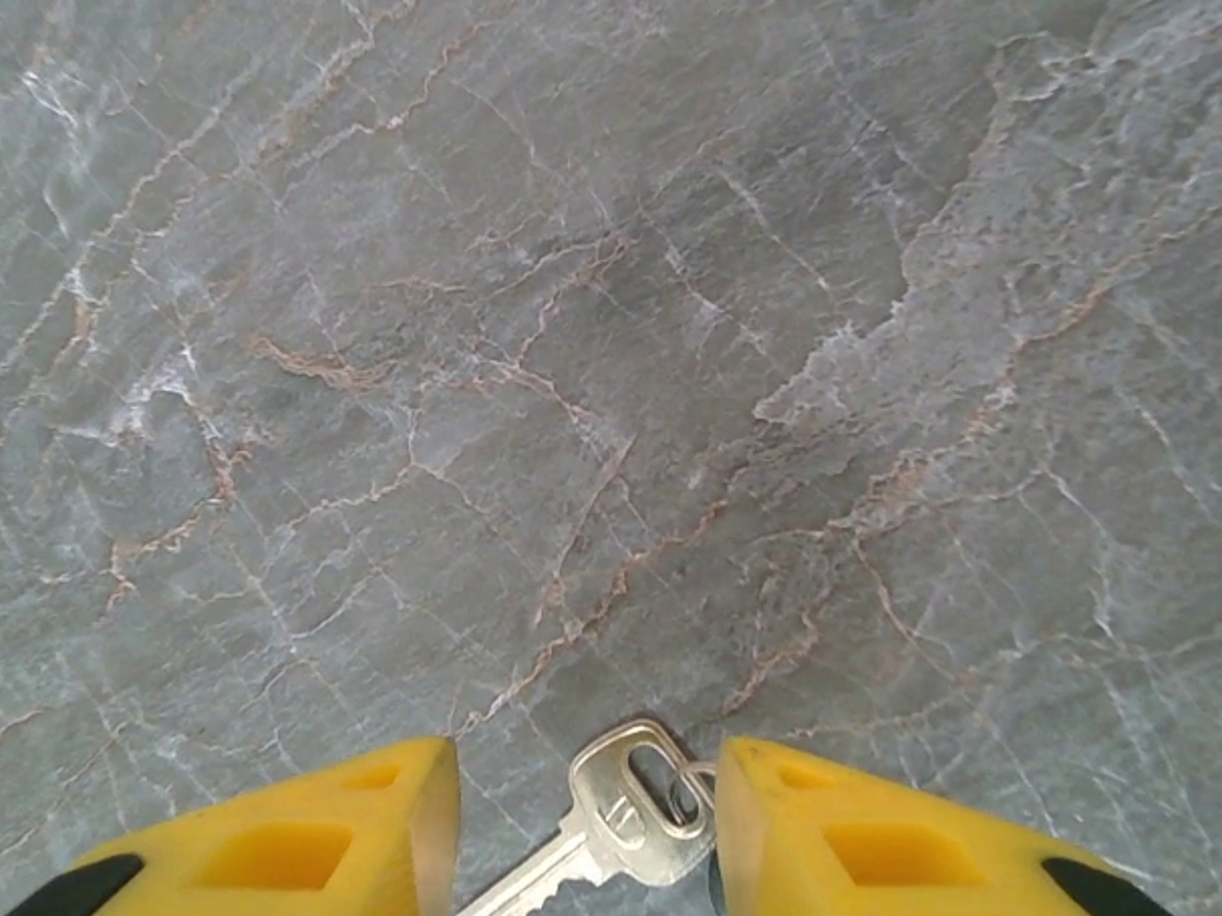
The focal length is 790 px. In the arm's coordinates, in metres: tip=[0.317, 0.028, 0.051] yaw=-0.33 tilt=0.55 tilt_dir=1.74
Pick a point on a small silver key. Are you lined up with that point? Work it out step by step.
Small silver key: at (615, 830)
Going straight down, the gripper lands at: (653, 695)
Error right in the image ≈ -0.006 m
Error up in the image ≈ -0.022 m
Image right, in the arm's axes = (cos(yaw), sin(yaw)) = (cos(-0.33), sin(-0.33)) = (0.946, -0.324)
Image up, in the arm's axes = (-sin(yaw), cos(yaw)) = (0.324, 0.946)
Move = error right × image right + error up × image up = -0.006 × (0.946, -0.324) + (-0.022) × (0.324, 0.946) = (-0.013, -0.019) m
Goal = tip + move = (0.317, 0.028) + (-0.013, -0.019) = (0.304, 0.009) m
Distance to move = √((-0.013)² + (-0.019)²) = 0.023 m
Lined up (within 0.02 m)? 0.023 ≥ 0.02, so no
